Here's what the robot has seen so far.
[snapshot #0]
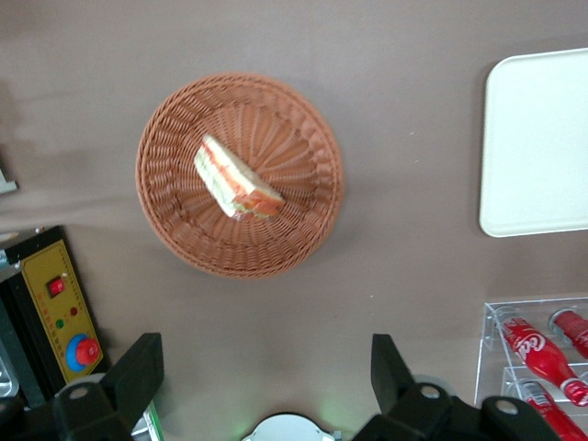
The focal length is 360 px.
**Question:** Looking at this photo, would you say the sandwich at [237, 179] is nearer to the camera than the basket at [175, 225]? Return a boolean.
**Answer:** true

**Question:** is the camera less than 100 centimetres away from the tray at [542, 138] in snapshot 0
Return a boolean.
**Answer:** true

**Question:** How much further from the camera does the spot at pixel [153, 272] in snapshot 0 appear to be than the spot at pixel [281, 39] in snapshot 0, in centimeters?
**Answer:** approximately 11.2 centimetres

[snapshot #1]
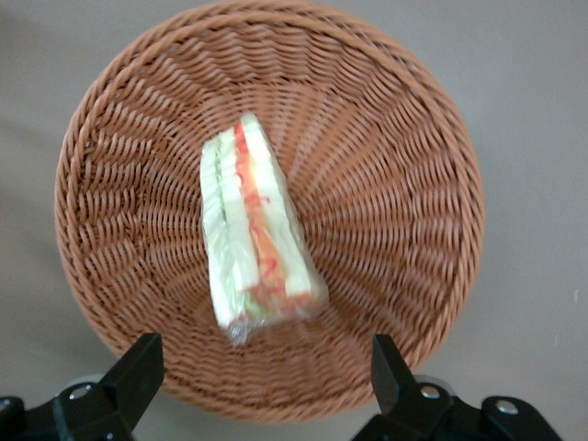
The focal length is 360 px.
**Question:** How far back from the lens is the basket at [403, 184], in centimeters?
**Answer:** approximately 26.9 centimetres

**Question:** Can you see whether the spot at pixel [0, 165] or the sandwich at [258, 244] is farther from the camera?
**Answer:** the spot at pixel [0, 165]

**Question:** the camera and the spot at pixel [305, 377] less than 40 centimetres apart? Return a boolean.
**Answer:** true

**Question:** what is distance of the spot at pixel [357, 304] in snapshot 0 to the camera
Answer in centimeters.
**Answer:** approximately 61.6 centimetres

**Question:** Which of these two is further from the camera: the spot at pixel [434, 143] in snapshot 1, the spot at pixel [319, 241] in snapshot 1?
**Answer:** the spot at pixel [319, 241] in snapshot 1

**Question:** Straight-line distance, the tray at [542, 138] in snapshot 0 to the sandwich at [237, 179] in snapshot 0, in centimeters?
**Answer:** approximately 45.1 centimetres

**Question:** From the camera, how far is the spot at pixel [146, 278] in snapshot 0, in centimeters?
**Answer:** approximately 60.9 centimetres

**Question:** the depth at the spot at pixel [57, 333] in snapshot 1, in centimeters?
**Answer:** approximately 32.7 centimetres

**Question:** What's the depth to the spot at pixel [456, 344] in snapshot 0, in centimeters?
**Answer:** approximately 63.6 centimetres

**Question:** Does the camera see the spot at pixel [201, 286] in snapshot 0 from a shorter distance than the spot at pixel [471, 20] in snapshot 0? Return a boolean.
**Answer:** false

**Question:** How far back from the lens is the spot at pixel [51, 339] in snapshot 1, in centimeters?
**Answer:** approximately 32.9 centimetres

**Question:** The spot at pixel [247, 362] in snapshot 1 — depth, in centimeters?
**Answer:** approximately 29.4 centimetres

